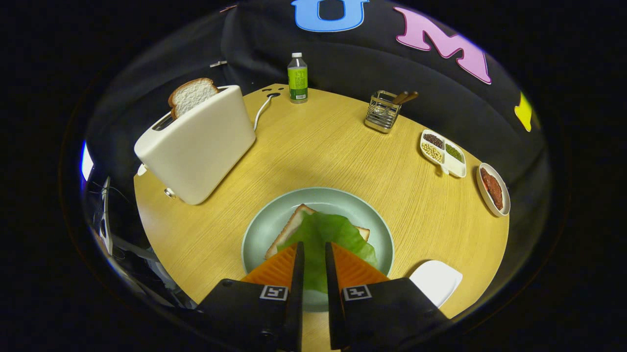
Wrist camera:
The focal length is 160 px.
[INFO] estimated depth of the spot at pixel [424, 146]: 33.4 centimeters
[INFO] estimated depth of the white toaster at pixel [201, 146]: 19.8 centimeters
[INFO] estimated depth of the green-labelled bottle at pixel [297, 78]: 38.7 centimeters
[INFO] estimated depth of the pale green plate at pixel [259, 230]: 21.0 centimeters
[INFO] estimated depth of the spot at pixel [307, 142]: 35.7 centimeters
[INFO] estimated depth of the round wooden table at pixel [333, 146]: 34.8 centimeters
[INFO] the spot at pixel [204, 217] camera range: 23.7 centimeters
